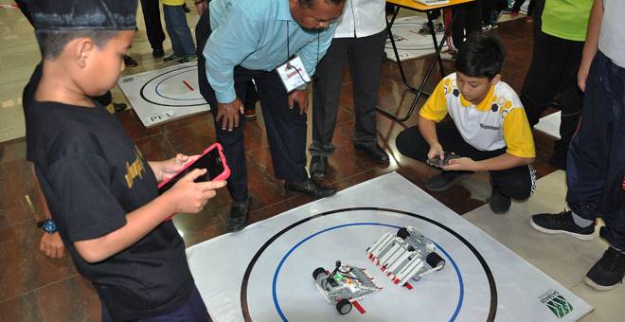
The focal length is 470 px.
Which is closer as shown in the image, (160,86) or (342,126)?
(342,126)

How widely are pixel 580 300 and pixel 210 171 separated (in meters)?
1.45

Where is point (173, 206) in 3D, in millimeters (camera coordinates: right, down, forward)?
(-297, 98, 1003)

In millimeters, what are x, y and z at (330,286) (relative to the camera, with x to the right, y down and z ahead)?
(66, 473, 1767)

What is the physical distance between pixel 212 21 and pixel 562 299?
169 cm

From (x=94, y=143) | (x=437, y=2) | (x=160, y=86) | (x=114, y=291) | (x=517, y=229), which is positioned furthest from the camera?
(x=160, y=86)

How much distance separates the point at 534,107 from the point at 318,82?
3.95ft

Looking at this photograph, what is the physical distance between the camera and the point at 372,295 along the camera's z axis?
1.80 meters

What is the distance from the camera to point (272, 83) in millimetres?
2025

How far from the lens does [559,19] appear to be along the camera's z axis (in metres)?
2.24

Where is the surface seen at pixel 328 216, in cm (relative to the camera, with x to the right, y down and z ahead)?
(7, 26, 223)

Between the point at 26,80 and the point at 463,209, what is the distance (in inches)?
153

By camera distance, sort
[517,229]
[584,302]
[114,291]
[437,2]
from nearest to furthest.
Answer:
[114,291] → [584,302] → [517,229] → [437,2]

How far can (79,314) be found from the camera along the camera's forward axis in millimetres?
1805

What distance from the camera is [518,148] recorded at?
209 cm

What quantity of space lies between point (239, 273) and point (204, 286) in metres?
0.15

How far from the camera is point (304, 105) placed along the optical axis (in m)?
2.11

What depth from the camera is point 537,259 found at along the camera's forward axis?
6.52 feet

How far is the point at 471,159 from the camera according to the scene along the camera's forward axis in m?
2.22

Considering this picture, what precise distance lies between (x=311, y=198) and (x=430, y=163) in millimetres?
618

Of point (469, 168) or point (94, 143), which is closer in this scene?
point (94, 143)

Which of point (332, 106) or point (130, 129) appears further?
point (130, 129)

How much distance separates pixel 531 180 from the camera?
2205mm
